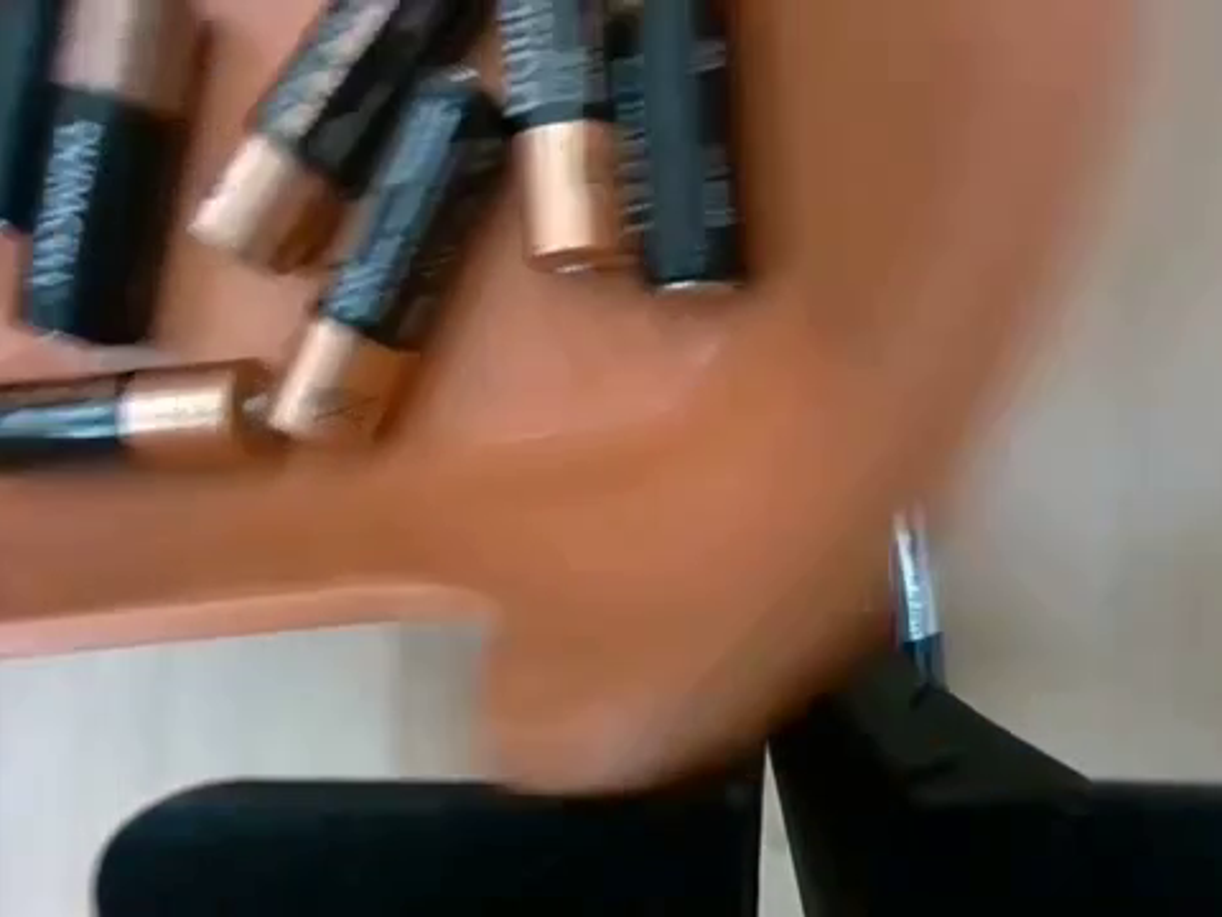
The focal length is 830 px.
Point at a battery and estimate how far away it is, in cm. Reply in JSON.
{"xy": [370, 327], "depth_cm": 11.3}
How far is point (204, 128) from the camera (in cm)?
12.3
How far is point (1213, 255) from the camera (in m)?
0.10
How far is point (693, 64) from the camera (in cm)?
10.7
